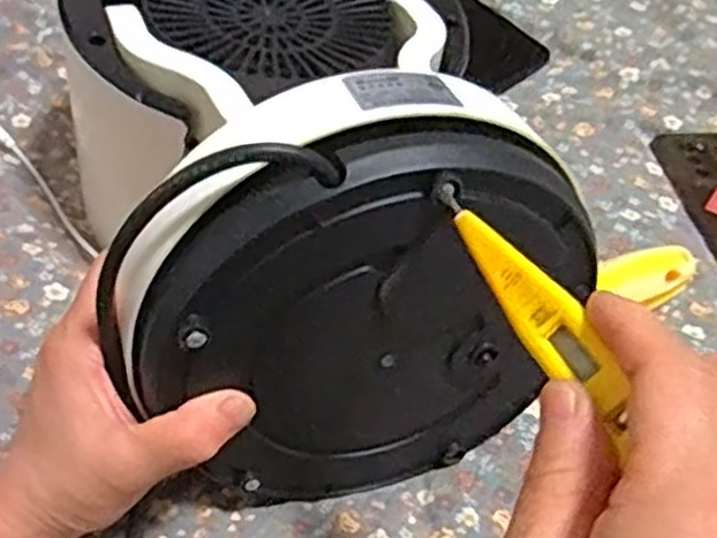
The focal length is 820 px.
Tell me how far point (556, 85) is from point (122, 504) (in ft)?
1.428

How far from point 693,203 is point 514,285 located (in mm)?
329

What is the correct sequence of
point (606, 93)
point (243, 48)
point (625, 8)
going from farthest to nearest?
point (625, 8)
point (606, 93)
point (243, 48)

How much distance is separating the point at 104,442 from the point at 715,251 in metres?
0.374

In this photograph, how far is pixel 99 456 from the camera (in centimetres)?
31.5

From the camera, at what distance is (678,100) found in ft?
1.944

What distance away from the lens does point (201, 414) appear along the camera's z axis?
313 mm

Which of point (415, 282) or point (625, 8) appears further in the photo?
point (625, 8)

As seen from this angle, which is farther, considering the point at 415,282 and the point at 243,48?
the point at 243,48

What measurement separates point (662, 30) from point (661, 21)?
14 mm

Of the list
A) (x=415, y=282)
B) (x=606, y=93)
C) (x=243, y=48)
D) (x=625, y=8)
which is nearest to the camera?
(x=415, y=282)

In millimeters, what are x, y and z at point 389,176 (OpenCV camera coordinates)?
(10, -30, 278)

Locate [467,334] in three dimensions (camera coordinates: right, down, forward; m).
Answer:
(0.046, 0.028, 0.350)

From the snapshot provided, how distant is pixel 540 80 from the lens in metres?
0.618

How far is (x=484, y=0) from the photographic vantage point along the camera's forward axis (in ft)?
2.190

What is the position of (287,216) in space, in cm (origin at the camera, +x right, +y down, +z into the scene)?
(-2.4, -1.7, 27.6)

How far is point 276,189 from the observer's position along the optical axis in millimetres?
277

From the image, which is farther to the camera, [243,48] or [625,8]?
[625,8]

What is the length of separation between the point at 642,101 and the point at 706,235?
12.4cm

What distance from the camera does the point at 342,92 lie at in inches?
11.76

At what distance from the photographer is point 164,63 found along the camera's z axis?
37.0 centimetres

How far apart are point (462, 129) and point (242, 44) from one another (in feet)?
0.530

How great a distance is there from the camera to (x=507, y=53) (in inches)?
24.90
